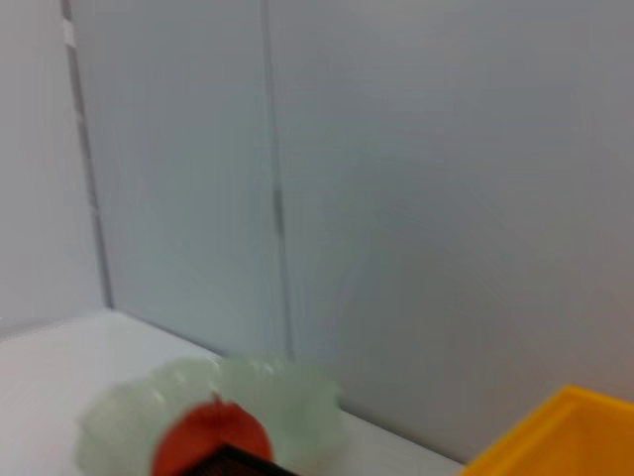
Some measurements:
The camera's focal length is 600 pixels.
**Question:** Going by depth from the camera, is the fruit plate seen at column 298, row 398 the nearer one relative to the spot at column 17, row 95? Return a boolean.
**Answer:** true

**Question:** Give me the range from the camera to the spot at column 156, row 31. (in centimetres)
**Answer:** 68.2 centimetres

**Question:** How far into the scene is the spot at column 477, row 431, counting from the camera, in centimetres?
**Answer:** 50.0 centimetres

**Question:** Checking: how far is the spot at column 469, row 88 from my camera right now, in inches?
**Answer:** 17.4 inches

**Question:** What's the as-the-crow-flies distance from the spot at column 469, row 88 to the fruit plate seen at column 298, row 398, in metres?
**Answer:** 0.301 metres

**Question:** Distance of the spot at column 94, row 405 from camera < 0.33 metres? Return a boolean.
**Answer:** false

